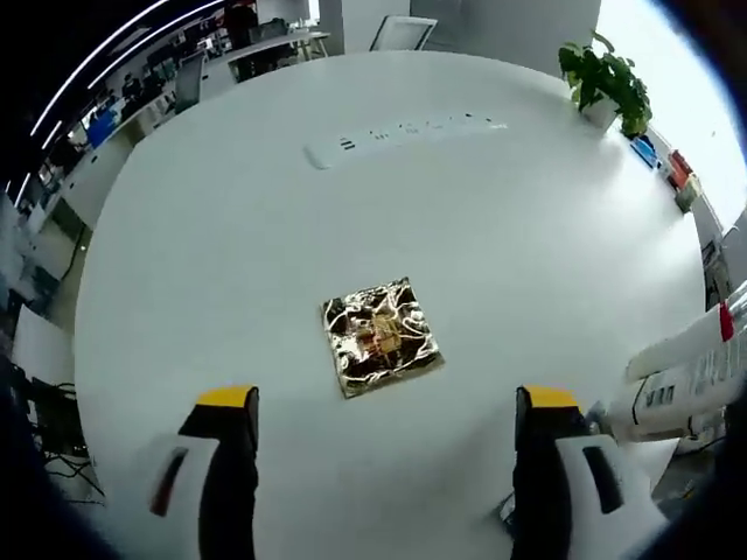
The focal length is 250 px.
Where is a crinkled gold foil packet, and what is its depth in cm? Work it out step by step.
Location: (379, 337)
Opposite edges: (331, 352), (424, 317)
Size in the image = √((424 − 331)² + (352 − 317)²) = 99 px
Actual size ≈ 6.5 cm
Distance from the camera = focal length × actual size ÷ size in the image = 250 × 6.5 ÷ 99 = 16.4 cm
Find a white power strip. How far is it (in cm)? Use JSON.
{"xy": [397, 134], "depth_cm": 26.3}
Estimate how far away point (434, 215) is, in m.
0.203
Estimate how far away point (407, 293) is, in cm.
17.0
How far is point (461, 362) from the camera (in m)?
0.148
